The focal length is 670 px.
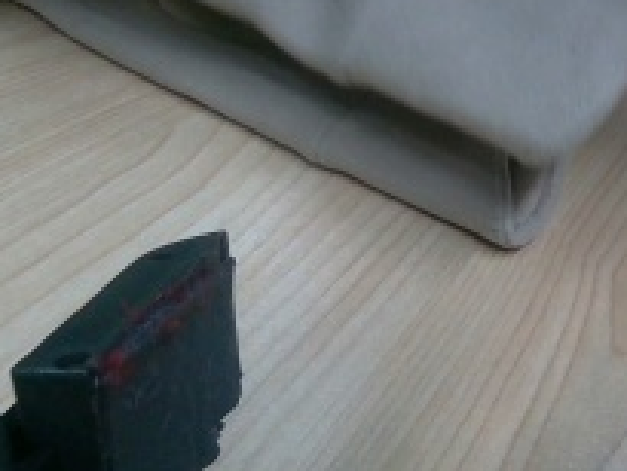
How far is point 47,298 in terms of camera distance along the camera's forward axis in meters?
0.154

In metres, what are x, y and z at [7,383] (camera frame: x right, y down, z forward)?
(-0.058, 0.029, 0.140)

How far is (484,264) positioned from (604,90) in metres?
0.050

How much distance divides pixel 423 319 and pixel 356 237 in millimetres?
29

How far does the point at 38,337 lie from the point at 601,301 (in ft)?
0.408

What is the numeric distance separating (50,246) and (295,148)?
0.212ft

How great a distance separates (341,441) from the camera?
12.9cm

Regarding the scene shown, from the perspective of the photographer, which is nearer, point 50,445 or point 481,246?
point 50,445

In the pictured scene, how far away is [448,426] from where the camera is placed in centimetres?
13.0

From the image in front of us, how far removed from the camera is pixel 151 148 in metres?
0.188

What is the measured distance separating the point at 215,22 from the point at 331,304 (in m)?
0.107

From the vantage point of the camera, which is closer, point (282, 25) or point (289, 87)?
point (282, 25)

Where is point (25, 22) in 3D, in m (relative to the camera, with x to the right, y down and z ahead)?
(-0.089, -0.067, 0.230)

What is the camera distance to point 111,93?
205mm

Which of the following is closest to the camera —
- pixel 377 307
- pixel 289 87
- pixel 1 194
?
pixel 377 307

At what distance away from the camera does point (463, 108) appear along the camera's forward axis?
0.154m

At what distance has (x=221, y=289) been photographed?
92 millimetres

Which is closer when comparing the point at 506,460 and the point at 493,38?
the point at 506,460

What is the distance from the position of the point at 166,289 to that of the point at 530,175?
0.374 feet

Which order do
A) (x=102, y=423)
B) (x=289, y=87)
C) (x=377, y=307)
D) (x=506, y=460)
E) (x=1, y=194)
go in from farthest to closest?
(x=289, y=87) → (x=1, y=194) → (x=377, y=307) → (x=506, y=460) → (x=102, y=423)

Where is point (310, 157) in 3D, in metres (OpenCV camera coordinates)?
(0.000, -0.021, 0.183)

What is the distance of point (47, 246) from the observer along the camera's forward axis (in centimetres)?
16.4

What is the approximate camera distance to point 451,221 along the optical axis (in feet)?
0.548
